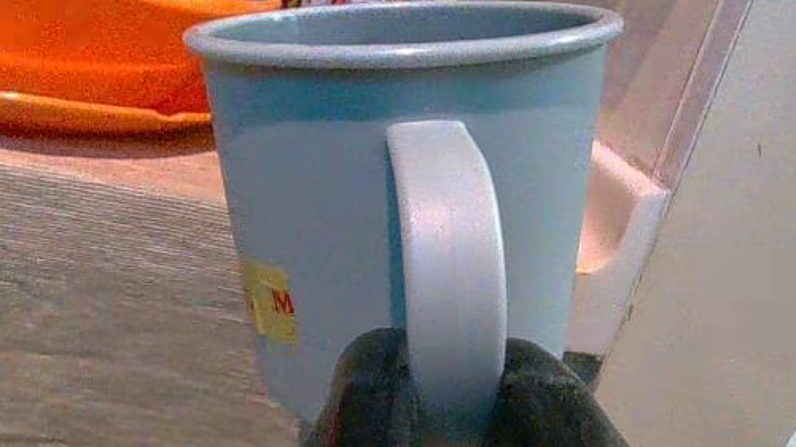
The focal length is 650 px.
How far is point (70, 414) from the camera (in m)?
0.27
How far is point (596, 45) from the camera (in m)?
0.11
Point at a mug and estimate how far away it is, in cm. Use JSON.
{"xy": [405, 142], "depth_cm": 9.3}
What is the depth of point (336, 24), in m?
0.16
